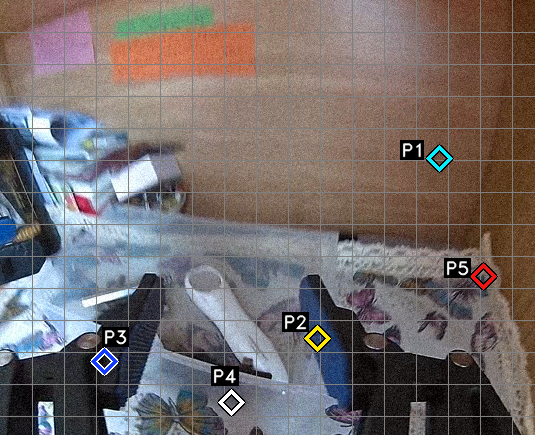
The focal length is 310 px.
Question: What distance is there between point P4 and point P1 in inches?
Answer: 14.0 in.

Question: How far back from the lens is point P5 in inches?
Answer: 11.5 in.

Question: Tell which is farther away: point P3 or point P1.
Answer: Point P1.

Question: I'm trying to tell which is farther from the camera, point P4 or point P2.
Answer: Point P4.

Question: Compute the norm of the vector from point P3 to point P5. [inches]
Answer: 14.9 in.

